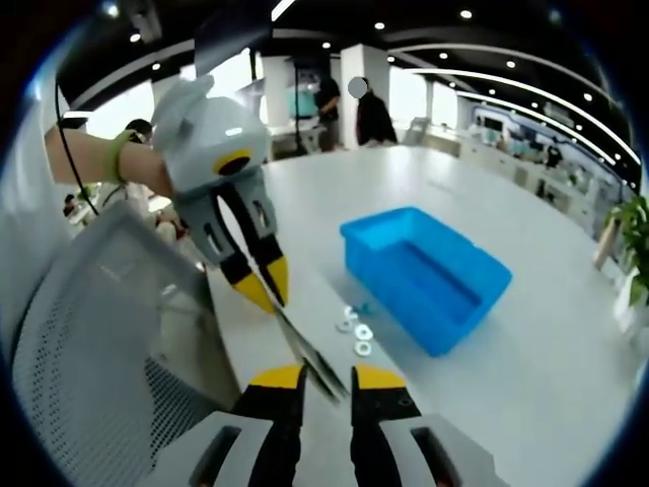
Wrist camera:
1. Pick the nearer of the spot at pixel (418, 234) and the spot at pixel (336, 171). Return JSON.
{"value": "spot at pixel (418, 234)"}
2. Pick the nearer of the spot at pixel (294, 214) and the spot at pixel (292, 174). Return JSON.
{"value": "spot at pixel (294, 214)"}
3. Pick the nearer of the spot at pixel (319, 76) and the spot at pixel (411, 257). Return JSON.
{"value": "spot at pixel (411, 257)"}
4. Roughly how far is the spot at pixel (292, 174) from the spot at pixel (411, 257) in the actual scene (cm)? Return JSON.
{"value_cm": 46.0}
5. Can you measure the spot at pixel (295, 179) to the spot at pixel (418, 234) (cm)? Return JSON.
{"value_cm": 39.2}
